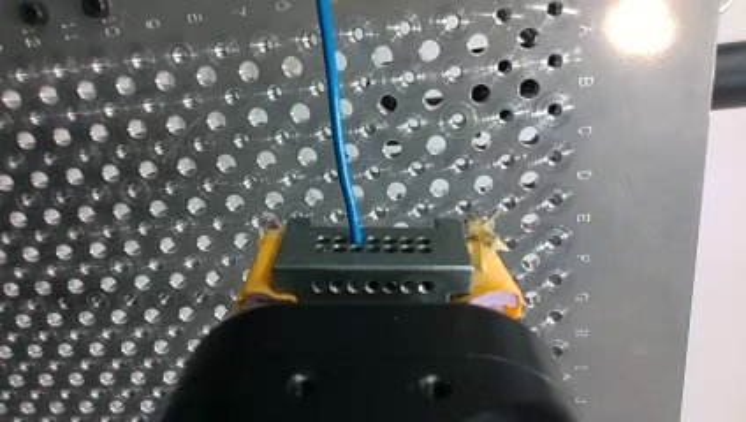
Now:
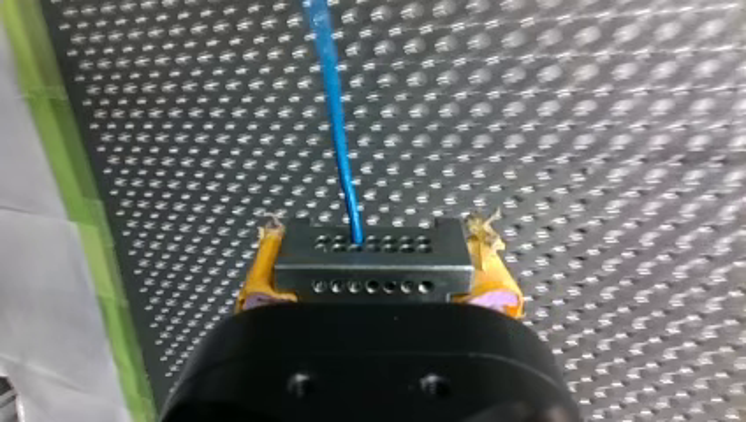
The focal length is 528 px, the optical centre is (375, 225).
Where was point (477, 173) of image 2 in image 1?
out of view
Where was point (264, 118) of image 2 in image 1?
out of view
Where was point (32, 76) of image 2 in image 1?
out of view
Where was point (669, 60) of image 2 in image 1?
[53, 204]
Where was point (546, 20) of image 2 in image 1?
out of view
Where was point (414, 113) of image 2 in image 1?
out of view
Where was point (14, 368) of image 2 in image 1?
out of view
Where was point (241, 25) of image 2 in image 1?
out of view
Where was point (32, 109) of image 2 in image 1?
out of view
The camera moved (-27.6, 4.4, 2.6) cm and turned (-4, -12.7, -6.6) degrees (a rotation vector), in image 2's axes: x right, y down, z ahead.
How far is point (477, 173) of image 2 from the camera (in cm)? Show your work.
Match in image 1: out of view, so can't triangulate
Estimated depth ~ 37.3 cm
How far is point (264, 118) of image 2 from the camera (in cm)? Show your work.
Match in image 1: out of view, so can't triangulate
Estimated depth ~ 39.7 cm
